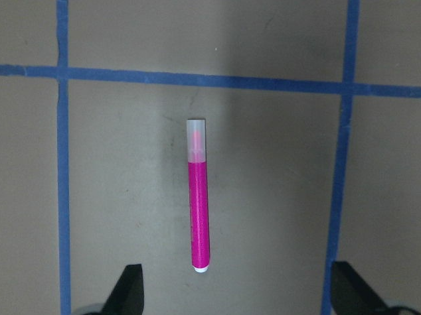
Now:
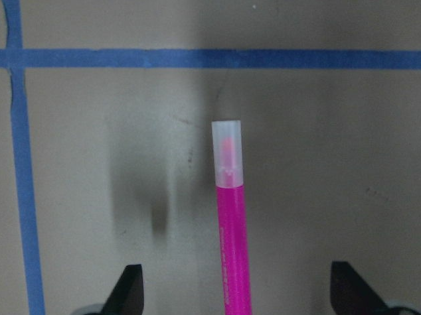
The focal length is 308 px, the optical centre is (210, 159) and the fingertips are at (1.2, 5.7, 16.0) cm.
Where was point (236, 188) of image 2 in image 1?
[200, 163]
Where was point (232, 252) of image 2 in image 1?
[196, 202]
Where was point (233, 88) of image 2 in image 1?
[201, 99]
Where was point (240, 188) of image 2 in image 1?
[203, 163]
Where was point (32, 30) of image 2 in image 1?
[74, 55]
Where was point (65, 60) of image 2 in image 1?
[95, 75]
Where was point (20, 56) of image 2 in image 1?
[66, 71]
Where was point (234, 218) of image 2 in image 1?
[198, 182]
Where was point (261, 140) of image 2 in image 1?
[217, 133]
